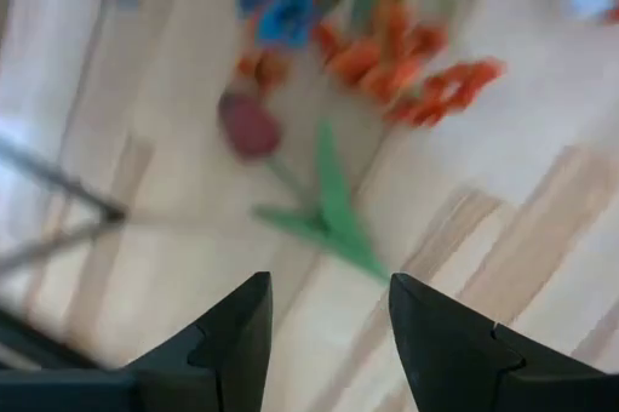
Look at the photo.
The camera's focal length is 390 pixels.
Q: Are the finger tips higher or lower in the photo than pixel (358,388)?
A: higher
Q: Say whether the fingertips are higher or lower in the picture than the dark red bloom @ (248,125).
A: lower
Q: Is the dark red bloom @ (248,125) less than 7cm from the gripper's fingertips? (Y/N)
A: N
